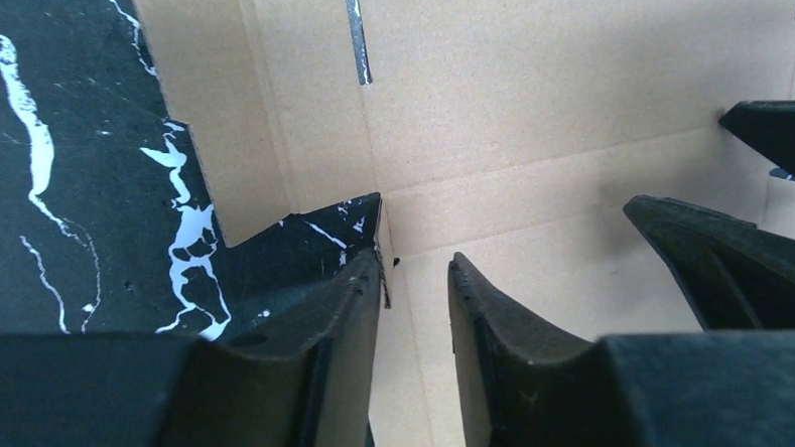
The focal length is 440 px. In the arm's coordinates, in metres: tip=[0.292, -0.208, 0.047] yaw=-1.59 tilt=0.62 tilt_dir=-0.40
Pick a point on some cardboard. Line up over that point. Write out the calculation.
Cardboard: at (561, 75)
Spot straight below the gripper: (395, 233)
Gap right in the image ≈ 0.068 m
Gap up in the image ≈ 0.061 m
Image right, in the arm's axes = (cos(yaw), sin(yaw)) = (cos(-1.59), sin(-1.59)) = (-0.019, -1.000)
Image up, in the arm's axes = (-sin(yaw), cos(yaw)) = (1.000, -0.019)
Move = gap right × image right + gap up × image up = 0.068 × (-0.019, -1.000) + 0.061 × (1.000, -0.019) = (0.060, -0.069) m
Goal = tip + move = (0.292, -0.208) + (0.060, -0.069) = (0.352, -0.277) m
Distance to move = √(0.060² + (-0.069)²) = 0.091 m
Lined up before moving (within 0.02 m)? 0.091 ≥ 0.02, so no
